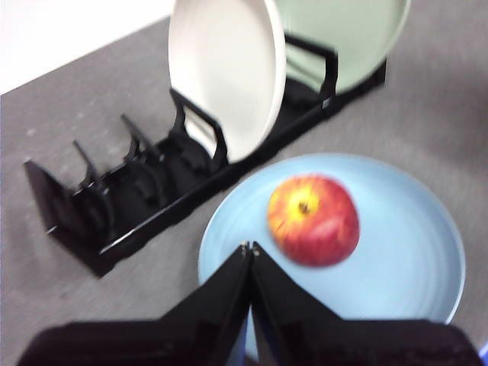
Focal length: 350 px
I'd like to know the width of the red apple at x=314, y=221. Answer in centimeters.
6.7 cm.

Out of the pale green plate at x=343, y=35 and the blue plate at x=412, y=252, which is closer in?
The blue plate.

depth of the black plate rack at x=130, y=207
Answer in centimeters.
35.5 cm.

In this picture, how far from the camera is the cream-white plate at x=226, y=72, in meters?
0.372 m.

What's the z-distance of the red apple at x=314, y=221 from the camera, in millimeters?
247 mm.

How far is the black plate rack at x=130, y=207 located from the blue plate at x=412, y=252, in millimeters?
264 mm.

